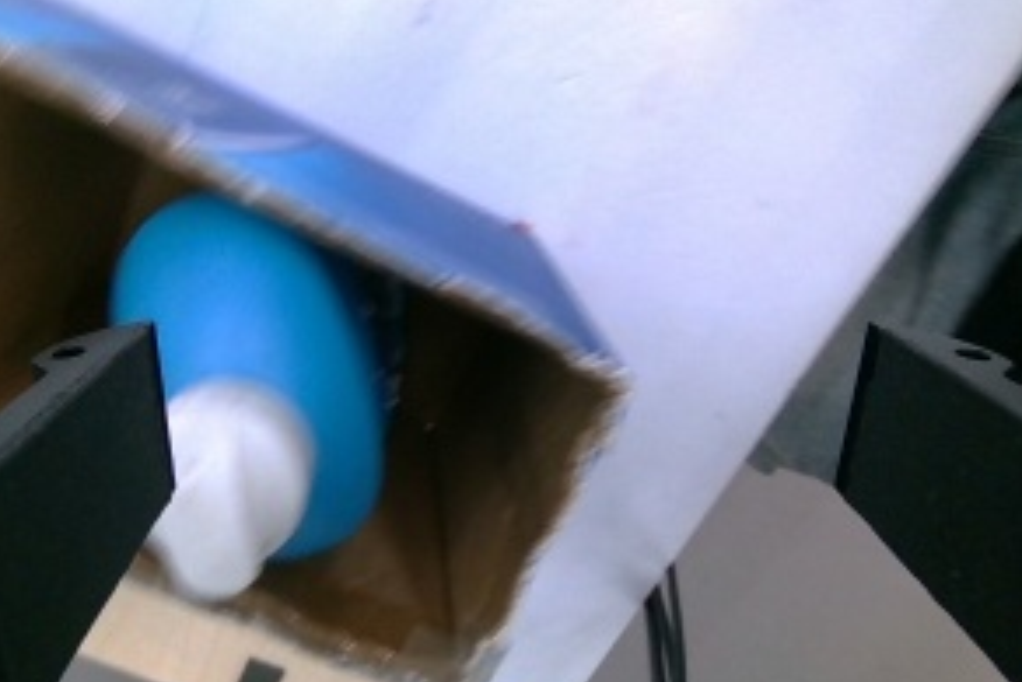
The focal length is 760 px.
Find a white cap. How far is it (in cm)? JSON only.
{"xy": [236, 484], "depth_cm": 12.8}
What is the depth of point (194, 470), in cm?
12.7
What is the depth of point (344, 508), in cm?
16.8
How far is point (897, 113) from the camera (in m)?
0.312
